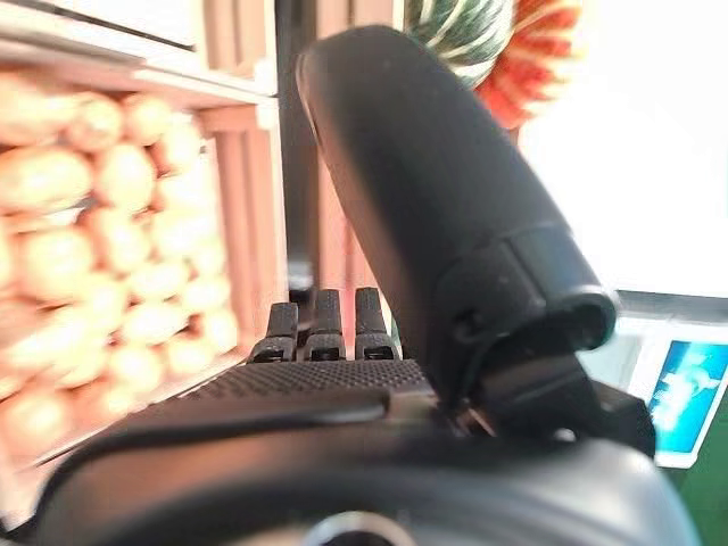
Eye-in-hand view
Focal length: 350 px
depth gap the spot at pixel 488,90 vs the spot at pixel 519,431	484mm
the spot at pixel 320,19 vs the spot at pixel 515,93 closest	The spot at pixel 320,19
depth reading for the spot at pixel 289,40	462mm
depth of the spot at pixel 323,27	428mm
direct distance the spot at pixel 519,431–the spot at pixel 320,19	509mm
